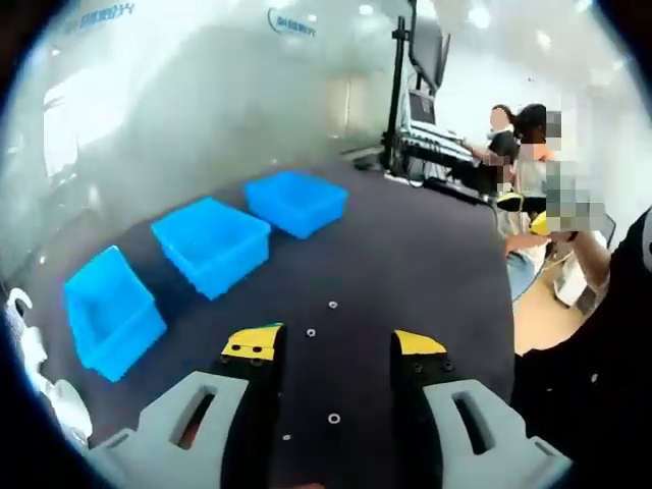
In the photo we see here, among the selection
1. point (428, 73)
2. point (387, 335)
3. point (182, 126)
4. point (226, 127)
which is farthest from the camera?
point (428, 73)

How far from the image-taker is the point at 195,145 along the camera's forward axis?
1.391 ft

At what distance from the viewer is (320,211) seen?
0.347 meters

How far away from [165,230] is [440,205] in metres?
0.599

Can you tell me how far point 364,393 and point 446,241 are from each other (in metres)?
0.313

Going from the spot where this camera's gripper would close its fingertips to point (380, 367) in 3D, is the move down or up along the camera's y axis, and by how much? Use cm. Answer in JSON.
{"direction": "down", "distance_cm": 7.2}

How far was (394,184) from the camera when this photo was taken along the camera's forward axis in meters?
0.612

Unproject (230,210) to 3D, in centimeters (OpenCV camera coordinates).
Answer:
(-15.9, -4.0, 31.2)

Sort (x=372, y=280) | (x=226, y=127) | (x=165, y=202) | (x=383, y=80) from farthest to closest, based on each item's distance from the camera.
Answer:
1. (x=383, y=80)
2. (x=226, y=127)
3. (x=165, y=202)
4. (x=372, y=280)

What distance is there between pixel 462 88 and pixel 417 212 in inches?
132.03

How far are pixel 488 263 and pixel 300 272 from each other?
0.328 m

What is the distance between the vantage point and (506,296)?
24.6cm

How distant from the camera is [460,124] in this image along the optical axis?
2589mm

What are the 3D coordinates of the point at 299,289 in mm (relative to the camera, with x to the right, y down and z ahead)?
(-40, 64, 252)

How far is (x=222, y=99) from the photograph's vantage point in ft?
1.398

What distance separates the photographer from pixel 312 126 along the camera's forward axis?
769mm

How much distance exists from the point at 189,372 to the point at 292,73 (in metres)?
0.796

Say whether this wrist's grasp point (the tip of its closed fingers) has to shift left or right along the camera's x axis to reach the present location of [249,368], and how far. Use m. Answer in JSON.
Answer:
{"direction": "left", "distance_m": 0.029}

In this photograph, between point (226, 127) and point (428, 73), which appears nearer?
point (226, 127)

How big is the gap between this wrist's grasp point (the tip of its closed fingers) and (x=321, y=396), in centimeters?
8.8

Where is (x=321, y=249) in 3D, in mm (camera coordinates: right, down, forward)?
(-16, 19, 324)

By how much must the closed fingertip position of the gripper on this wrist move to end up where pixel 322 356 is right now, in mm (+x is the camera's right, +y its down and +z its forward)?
(-7, 62, 57)

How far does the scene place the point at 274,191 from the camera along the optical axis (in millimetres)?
429

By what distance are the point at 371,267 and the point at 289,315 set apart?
5.21 inches

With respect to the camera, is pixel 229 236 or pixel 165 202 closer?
pixel 229 236

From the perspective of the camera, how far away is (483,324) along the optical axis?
0.208m

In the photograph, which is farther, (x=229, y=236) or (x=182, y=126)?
(x=182, y=126)
